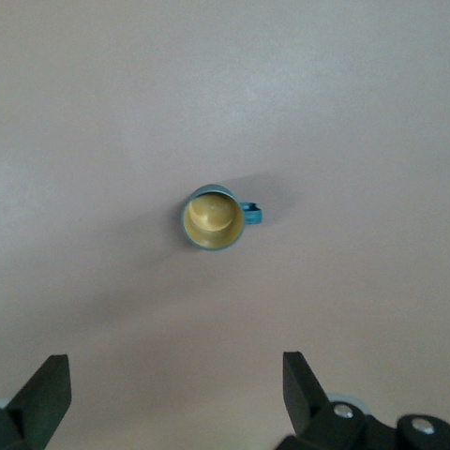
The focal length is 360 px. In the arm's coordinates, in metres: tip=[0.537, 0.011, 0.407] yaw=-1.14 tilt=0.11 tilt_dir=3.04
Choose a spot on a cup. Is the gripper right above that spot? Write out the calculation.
Cup: at (213, 217)
Going straight down, the gripper lands at: (206, 209)
Gap right in the picture ≈ 0.010 m
Gap up in the picture ≈ -0.012 m
Picture right, in the arm's axes = (cos(yaw), sin(yaw)) = (cos(-1.14), sin(-1.14)) = (0.418, -0.909)
Picture up, in the arm's axes = (-sin(yaw), cos(yaw)) = (0.909, 0.418)
Move = gap right × picture right + gap up × picture up = 0.010 × (0.418, -0.909) + (-0.012) × (0.909, 0.418) = (-0.007, -0.014) m
New position = tip + move = (0.537, 0.011) + (-0.007, -0.014) = (0.530, -0.003) m
Distance to move = √((-0.007)² + (-0.014)²) = 0.016 m
Lined up (within 0.02 m)? 0.016 < 0.02, so yes
